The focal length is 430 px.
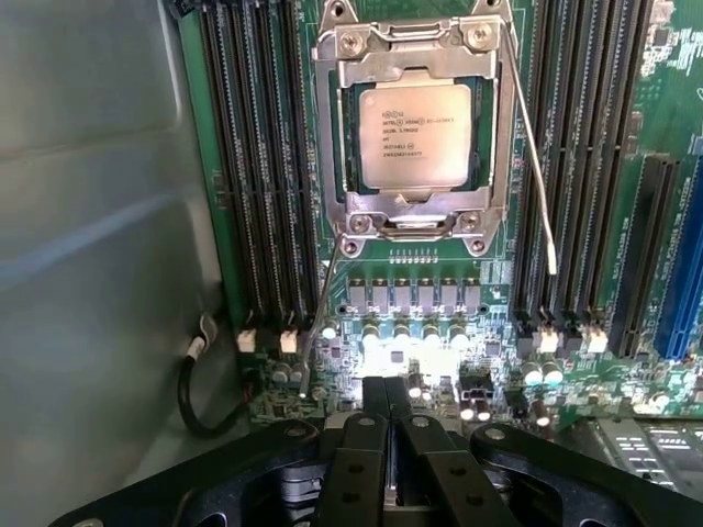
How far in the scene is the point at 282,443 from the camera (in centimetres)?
9.8

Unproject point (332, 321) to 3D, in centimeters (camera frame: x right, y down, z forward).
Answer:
(-0.9, 2.6, 21.4)

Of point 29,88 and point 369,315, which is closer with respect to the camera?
point 29,88

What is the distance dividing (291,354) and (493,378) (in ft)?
0.341

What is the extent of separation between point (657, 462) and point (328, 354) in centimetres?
16.1

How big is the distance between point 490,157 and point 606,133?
4.5 cm

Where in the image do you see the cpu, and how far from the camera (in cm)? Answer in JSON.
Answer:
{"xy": [415, 134], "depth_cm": 16.9}

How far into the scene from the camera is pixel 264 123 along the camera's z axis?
0.589 ft

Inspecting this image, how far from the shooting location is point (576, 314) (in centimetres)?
19.4

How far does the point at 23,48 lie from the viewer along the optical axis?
0.102 m

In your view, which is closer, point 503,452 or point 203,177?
point 503,452

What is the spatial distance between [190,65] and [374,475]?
16.7cm

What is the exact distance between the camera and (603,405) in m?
0.220

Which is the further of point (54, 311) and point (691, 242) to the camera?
point (691, 242)

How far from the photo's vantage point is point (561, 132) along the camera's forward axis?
0.550 ft

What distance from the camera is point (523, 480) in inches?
3.72

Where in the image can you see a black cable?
[185,391]

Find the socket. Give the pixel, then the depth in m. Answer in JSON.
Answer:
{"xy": [348, 214], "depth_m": 0.185}

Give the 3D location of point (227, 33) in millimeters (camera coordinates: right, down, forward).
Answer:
(-47, -91, 165)

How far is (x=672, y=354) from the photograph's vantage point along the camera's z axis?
0.638ft
